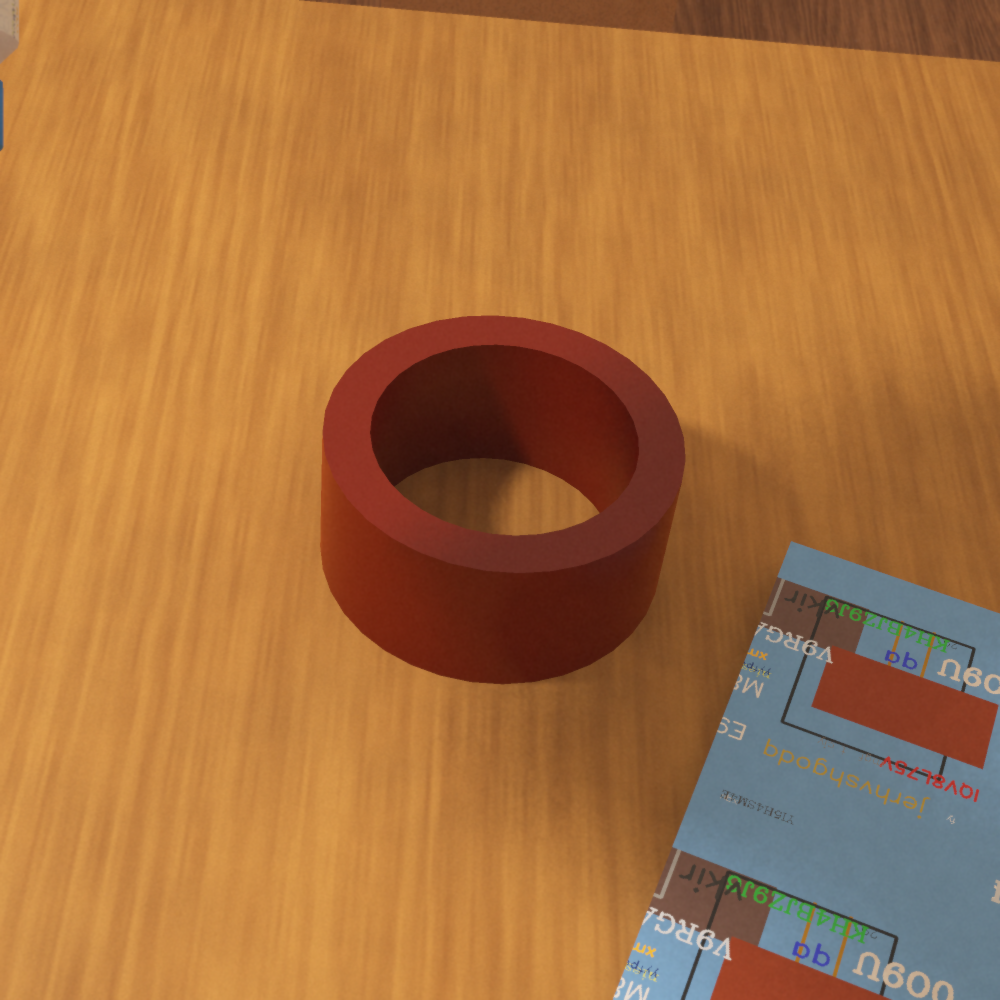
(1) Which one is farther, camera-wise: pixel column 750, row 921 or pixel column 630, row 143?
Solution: Pixel column 630, row 143
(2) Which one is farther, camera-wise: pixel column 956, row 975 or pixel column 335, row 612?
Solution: Pixel column 335, row 612
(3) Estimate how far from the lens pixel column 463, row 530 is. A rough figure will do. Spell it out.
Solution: Forty-six centimetres
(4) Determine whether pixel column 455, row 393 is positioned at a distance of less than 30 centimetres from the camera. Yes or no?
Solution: No
